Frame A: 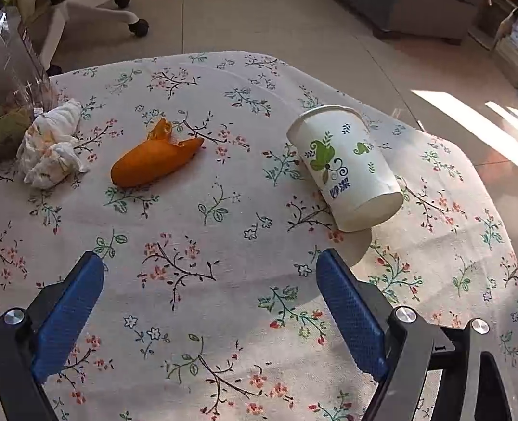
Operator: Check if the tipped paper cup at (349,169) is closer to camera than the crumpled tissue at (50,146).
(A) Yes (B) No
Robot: A
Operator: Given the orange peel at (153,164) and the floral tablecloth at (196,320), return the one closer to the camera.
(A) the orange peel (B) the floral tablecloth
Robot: B
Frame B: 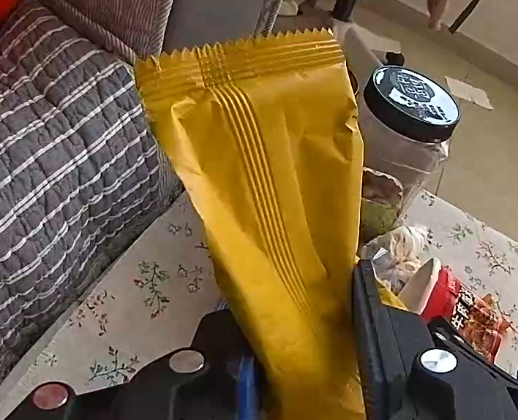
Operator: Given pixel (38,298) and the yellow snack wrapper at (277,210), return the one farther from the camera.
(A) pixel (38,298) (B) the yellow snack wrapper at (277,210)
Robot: A
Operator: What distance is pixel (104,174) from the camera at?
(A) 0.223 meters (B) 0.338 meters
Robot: B
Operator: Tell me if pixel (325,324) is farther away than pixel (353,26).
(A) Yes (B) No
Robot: B
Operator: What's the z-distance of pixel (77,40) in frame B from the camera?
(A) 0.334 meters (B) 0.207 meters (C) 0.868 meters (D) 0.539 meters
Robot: A
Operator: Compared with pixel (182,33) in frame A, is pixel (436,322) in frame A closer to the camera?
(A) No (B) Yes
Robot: B
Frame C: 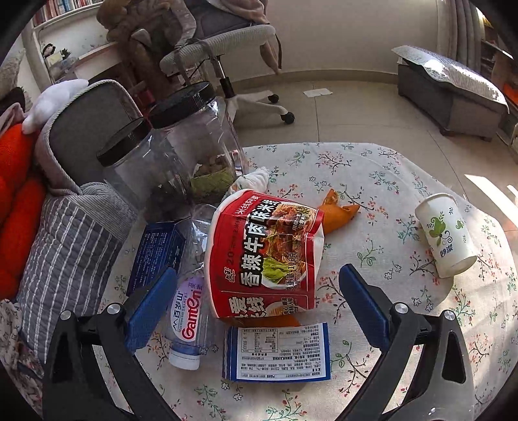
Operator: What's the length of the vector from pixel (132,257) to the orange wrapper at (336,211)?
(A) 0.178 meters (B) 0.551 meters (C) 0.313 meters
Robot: C
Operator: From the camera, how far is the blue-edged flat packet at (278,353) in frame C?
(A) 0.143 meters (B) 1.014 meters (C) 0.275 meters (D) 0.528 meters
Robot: A
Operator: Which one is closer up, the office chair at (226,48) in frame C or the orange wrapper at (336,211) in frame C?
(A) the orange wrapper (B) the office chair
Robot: A
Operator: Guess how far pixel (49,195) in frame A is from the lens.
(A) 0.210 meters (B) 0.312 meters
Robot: A
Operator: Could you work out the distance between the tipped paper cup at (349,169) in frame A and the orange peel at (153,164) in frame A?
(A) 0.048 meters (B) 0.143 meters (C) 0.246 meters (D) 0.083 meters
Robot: B
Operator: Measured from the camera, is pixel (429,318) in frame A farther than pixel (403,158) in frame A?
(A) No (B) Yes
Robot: A
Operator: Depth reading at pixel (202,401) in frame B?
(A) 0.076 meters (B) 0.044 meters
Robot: A
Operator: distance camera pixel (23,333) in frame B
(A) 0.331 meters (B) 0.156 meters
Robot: A
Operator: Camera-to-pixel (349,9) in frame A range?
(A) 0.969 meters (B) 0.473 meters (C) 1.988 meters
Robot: A
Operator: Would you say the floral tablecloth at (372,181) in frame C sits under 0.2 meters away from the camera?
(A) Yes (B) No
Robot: B
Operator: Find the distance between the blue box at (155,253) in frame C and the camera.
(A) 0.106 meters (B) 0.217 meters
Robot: B
